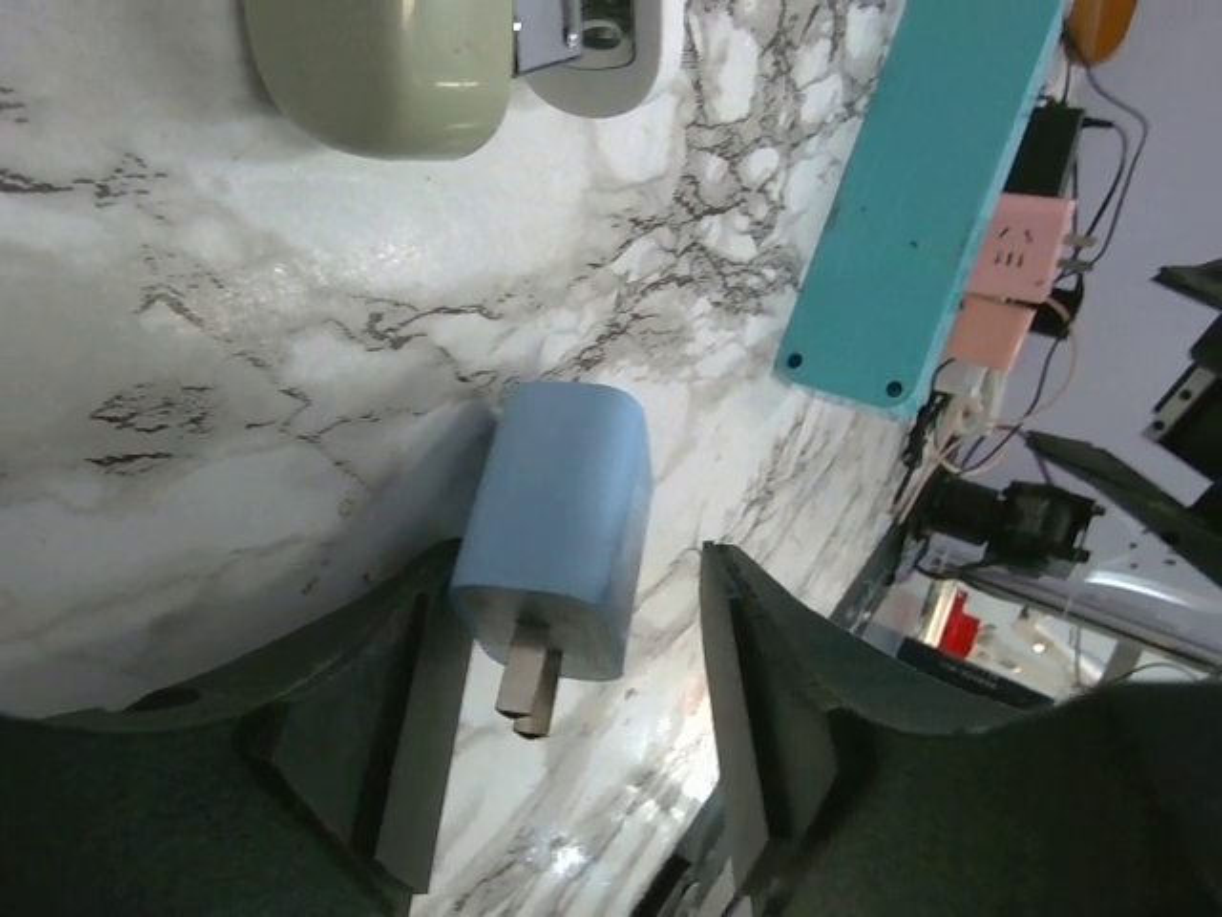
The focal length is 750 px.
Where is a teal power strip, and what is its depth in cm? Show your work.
Location: (965, 67)
Edge pixels: (847, 162), (989, 214)
Span in pixels = sqrt((989 - 847)^2 + (214 - 162)^2) = 151 px
True span ≈ 5.2 cm
Distance = focal length * true span / span in pixels = 750 * 5.2 / 151 = 25.8 cm
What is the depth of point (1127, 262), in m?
0.849
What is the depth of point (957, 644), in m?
1.689
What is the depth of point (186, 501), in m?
0.100
